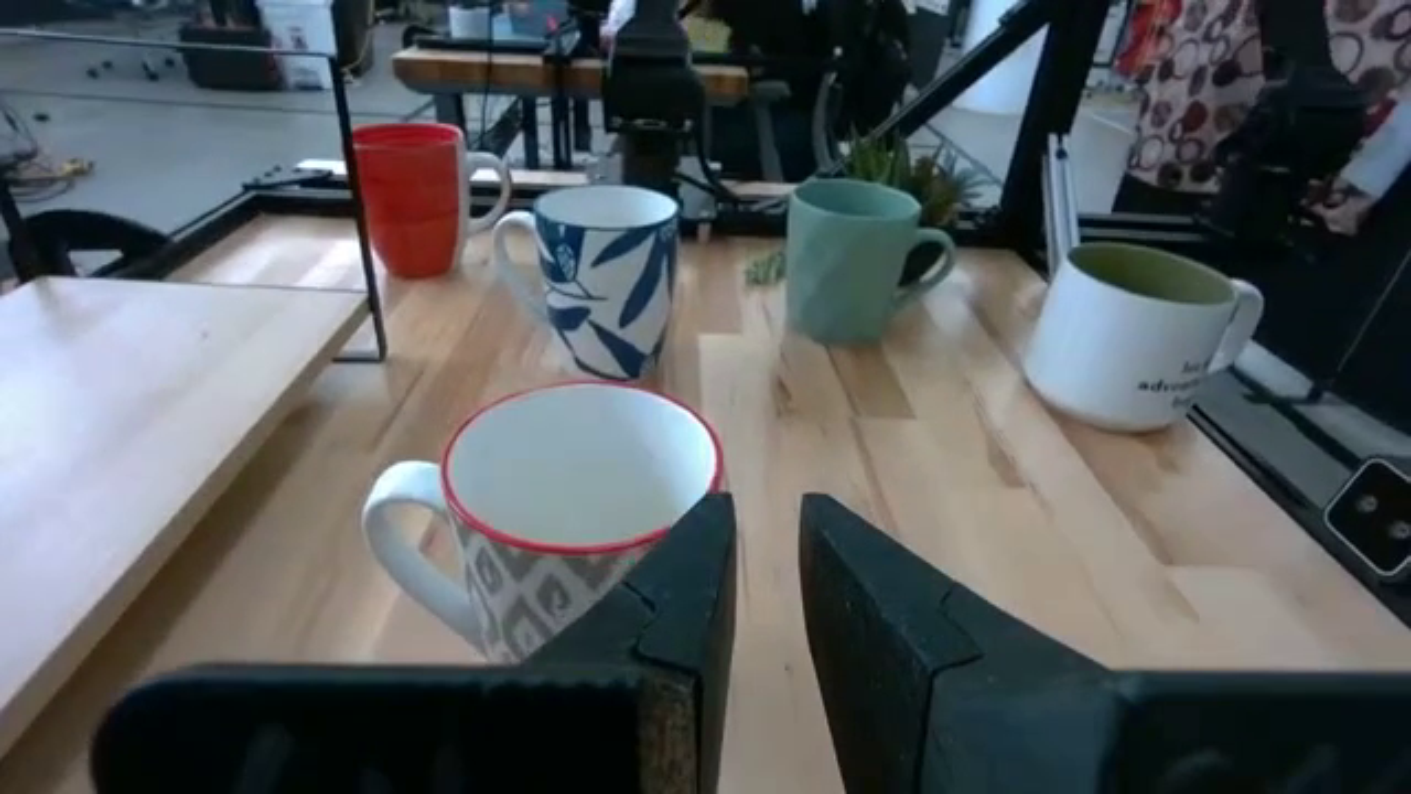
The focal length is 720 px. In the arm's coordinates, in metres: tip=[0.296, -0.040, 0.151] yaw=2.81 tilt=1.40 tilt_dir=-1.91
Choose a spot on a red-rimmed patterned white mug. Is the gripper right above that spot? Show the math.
Red-rimmed patterned white mug: at (578, 512)
Spot straight below the gripper: below the image
Error right in the image ≈ -0.053 m
Error up in the image ≈ 0.116 m
Image right, in the arm's axes = (cos(yaw), sin(yaw)) = (cos(2.81), sin(2.81)) = (-0.946, 0.326)
Image up, in the arm's axes = (-sin(yaw), cos(yaw)) = (-0.326, -0.946)
Move = error right × image right + error up × image up = -0.053 × (-0.946, 0.326) + 0.116 × (-0.326, -0.946) = (0.012, -0.127) m
New position = tip + move = (0.296, -0.040) + (0.012, -0.127) = (0.308, -0.167) m
Length of the move = √(0.012² + (-0.127)²) = 0.128 m
Lined up (within 0.02 m)? 0.128 ≥ 0.02, so no
